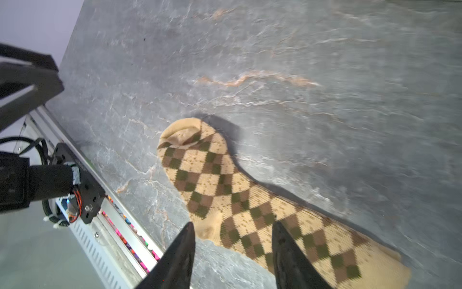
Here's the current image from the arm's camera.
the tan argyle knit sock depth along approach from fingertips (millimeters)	79
